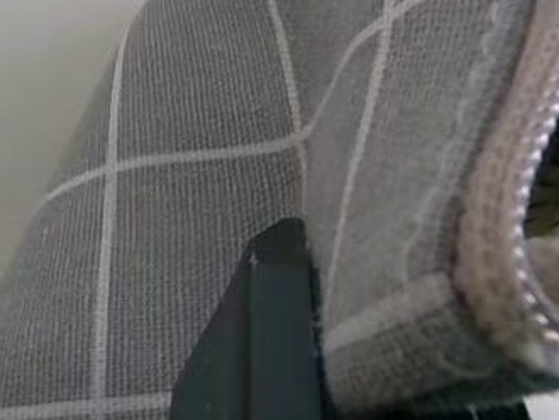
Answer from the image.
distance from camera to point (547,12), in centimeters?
6.7 centimeters.
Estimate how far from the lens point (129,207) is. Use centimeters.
About 11.2 centimeters from the camera.
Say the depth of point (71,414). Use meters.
I'd estimate 0.090 meters.
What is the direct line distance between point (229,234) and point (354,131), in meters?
The distance is about 0.034 meters.
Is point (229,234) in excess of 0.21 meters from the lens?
No.
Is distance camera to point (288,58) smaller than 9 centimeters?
No.
